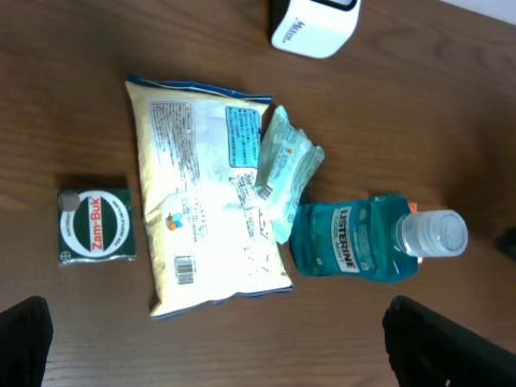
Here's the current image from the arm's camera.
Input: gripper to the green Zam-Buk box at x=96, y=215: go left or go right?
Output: left
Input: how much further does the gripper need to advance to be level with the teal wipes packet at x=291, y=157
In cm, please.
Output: approximately 27.0cm
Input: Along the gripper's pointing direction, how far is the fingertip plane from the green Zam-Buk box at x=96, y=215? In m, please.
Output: approximately 0.184m
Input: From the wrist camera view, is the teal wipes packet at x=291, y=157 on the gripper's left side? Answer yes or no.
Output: no
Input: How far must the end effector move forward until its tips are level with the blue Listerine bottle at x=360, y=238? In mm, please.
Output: approximately 174mm
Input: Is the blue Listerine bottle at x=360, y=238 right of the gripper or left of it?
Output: right
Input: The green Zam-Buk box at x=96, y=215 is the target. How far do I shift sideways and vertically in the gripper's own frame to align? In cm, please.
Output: left by 9.9cm; down by 7.3cm
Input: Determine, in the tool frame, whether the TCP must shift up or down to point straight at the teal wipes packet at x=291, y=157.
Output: down
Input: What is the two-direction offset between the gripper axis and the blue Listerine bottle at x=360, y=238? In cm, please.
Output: right by 12.2cm; down by 8.9cm
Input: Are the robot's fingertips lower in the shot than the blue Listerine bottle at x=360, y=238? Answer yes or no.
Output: yes
